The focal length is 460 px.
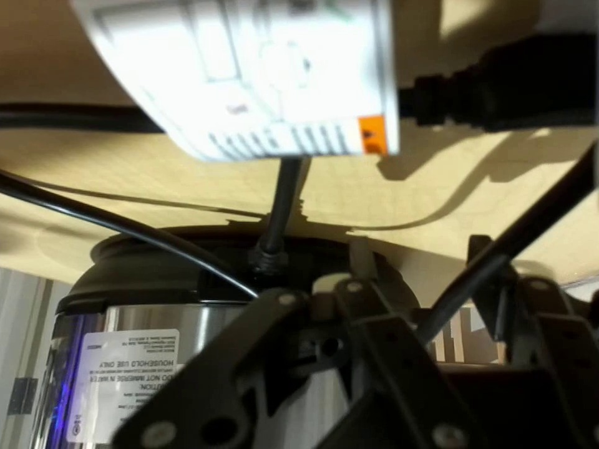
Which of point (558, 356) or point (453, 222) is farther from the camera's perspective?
point (453, 222)

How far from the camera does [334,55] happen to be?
75 mm

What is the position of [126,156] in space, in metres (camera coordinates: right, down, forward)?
(-0.067, -0.027, 0.186)

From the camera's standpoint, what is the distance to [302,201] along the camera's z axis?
0.223m

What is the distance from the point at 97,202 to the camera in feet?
0.780

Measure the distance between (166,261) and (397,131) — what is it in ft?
0.663

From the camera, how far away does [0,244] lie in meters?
0.322

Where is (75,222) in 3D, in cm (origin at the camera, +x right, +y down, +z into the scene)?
(-12.5, -0.1, 27.0)

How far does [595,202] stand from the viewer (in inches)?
7.99

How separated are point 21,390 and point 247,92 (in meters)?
1.968

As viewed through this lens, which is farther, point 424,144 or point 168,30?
point 424,144

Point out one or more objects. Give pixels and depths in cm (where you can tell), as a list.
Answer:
- cable (64, 204)
- white paper tag (263, 80): 8.0 cm

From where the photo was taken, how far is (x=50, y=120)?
0.144 metres

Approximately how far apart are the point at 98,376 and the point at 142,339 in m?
0.030

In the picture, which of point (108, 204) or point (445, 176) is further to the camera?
point (108, 204)

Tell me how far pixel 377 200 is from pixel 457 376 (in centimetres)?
13.2

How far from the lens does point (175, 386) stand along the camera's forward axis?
0.301 feet

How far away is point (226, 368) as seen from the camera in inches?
3.77
